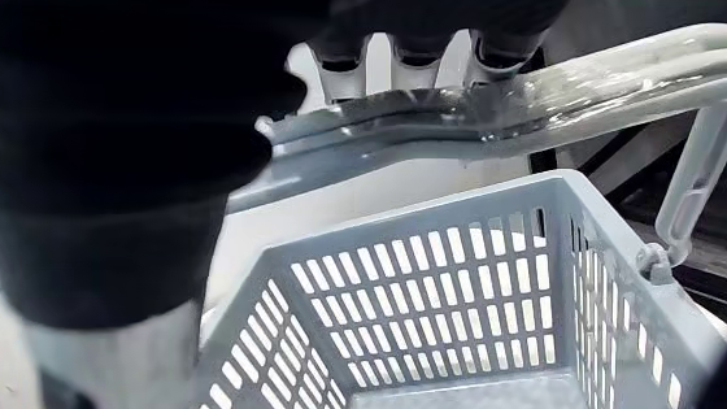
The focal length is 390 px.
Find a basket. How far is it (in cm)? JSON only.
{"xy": [471, 348], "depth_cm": 35.2}
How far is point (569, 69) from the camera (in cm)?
9.7
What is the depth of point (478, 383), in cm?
35.9
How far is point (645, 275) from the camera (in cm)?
16.0
